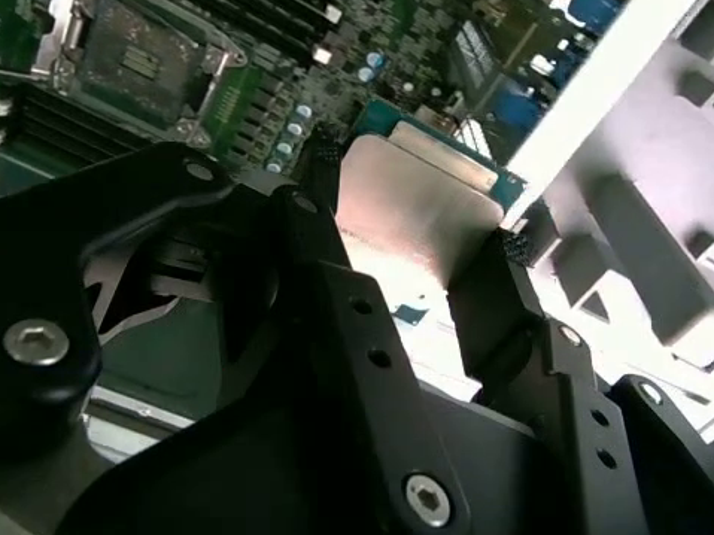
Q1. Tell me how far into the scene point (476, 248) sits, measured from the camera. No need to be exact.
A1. 15 cm

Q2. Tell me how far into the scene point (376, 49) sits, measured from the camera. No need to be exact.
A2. 32 cm

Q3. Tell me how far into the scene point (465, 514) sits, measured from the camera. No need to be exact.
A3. 6 cm

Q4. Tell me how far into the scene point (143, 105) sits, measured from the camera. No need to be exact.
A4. 34 cm

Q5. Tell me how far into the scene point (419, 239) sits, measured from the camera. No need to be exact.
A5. 15 cm

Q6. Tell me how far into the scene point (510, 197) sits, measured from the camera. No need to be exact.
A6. 15 cm

